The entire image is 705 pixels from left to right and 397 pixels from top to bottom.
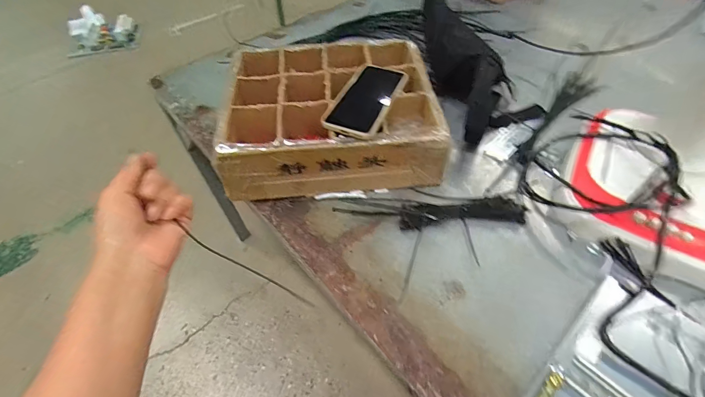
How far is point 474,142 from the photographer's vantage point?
0.630 meters

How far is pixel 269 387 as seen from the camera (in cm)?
97.1

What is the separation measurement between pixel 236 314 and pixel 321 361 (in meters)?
0.299

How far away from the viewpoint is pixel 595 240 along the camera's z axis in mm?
488

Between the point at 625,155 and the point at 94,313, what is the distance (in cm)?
68.5

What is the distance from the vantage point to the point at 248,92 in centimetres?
59.6

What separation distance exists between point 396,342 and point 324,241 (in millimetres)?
172

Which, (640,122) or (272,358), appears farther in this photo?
(272,358)

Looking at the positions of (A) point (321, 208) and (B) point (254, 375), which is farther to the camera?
(B) point (254, 375)

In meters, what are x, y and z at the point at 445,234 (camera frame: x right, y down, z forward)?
(0.133, 0.051, 0.509)

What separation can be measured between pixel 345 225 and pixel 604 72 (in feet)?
1.932

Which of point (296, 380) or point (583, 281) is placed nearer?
point (583, 281)

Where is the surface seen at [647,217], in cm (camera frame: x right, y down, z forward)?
(38.6, 2.5, 46.7)

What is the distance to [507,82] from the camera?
0.682 metres

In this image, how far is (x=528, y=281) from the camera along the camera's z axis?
0.466 m

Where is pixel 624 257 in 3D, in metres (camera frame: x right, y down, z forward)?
(0.360, 0.078, 0.471)

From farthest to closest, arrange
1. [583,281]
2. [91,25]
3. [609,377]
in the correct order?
[91,25] → [583,281] → [609,377]

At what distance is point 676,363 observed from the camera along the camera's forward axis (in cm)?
38.6

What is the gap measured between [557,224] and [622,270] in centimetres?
9.6

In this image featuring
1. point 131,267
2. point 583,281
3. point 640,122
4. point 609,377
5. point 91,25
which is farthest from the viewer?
point 91,25

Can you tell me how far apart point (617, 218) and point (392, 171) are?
0.314 metres

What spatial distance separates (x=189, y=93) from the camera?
78.3cm

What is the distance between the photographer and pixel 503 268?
482mm
